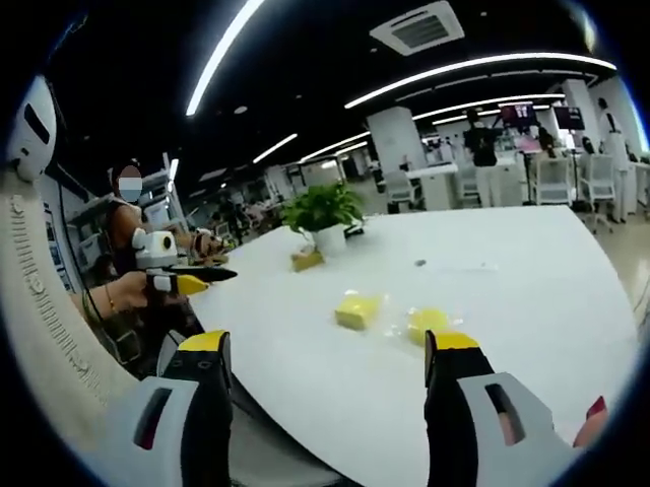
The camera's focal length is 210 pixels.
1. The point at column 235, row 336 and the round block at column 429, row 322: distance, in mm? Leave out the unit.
537
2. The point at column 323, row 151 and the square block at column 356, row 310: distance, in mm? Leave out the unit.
5827
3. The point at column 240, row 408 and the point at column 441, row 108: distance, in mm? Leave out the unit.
6932
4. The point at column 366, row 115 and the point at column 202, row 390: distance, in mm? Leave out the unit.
6410
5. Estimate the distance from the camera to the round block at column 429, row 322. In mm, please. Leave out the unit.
360
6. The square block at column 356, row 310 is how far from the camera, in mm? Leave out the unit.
472
